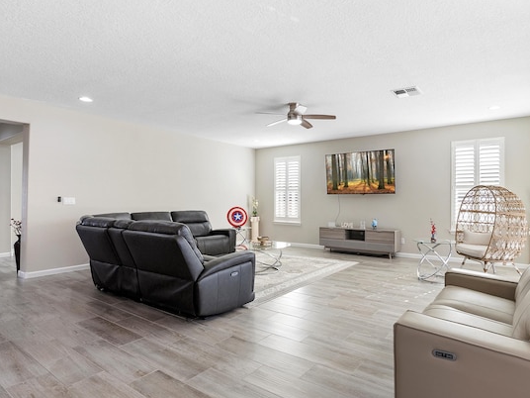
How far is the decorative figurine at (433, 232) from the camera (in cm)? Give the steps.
Endpoints: (432, 219), (432, 243)
Real size ≈ 35.1 cm
Size in the image = 243 − 219 = 24 px
Focal length ≈ 310 px
Distance from the camera = focal length × real size ÷ size in the image = 310 × 35.1 ÷ 24 = 453.4 cm
